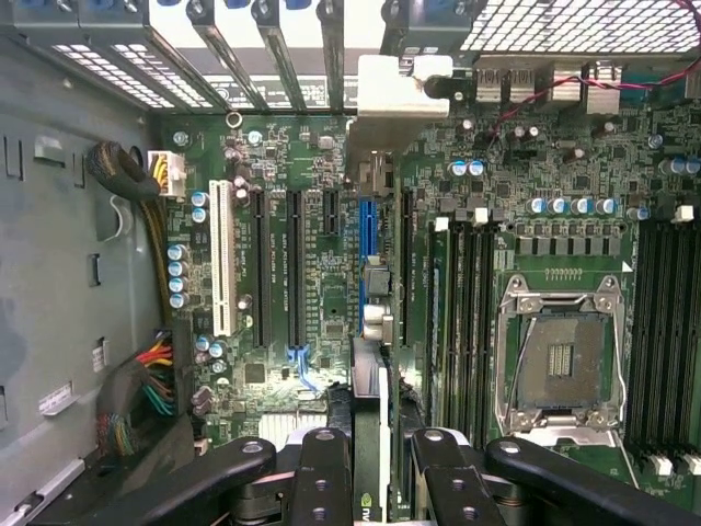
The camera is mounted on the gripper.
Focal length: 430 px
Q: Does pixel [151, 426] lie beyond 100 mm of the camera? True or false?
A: true
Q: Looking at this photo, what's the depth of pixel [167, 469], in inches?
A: 8 in
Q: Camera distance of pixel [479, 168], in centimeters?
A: 24 cm
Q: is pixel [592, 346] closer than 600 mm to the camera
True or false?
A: true
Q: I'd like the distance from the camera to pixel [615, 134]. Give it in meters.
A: 0.25 m
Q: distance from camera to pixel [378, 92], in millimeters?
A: 111 mm
